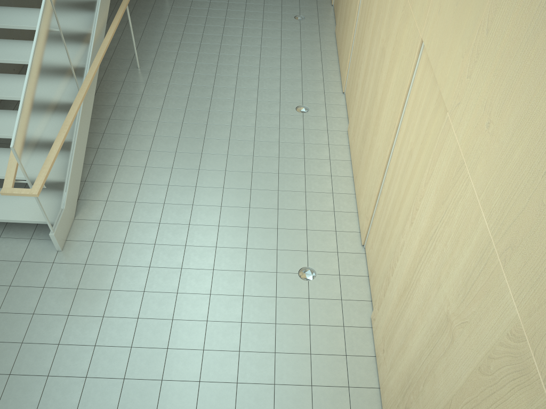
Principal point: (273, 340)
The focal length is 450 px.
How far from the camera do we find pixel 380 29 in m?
4.43

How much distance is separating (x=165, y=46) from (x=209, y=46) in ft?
2.31

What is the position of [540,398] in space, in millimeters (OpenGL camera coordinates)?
(991, -216, -1678)

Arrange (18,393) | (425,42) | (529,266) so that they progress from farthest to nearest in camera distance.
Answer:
(18,393) → (425,42) → (529,266)

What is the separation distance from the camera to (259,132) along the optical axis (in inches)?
236

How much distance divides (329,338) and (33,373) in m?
2.61

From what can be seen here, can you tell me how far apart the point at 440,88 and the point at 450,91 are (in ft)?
0.64

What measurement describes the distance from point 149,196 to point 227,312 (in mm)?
1909

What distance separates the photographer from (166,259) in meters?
4.67

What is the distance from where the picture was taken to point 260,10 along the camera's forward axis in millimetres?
8041

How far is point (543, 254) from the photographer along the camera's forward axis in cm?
170

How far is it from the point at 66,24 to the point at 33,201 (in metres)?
1.81

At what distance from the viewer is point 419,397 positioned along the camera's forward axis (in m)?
2.95

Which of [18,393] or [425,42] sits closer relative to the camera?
[425,42]

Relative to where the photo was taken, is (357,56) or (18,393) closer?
(18,393)

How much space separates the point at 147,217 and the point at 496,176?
3848 mm

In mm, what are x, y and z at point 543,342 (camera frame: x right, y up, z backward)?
(999, -10, -1675)

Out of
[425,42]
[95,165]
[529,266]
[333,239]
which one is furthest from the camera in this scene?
[95,165]

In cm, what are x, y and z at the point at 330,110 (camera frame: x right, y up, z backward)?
(80, 322, -635)

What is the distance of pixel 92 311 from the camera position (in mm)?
4268

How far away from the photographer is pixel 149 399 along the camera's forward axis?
12.4 ft

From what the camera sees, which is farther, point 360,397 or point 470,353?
point 360,397

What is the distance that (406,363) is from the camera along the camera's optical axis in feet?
10.6
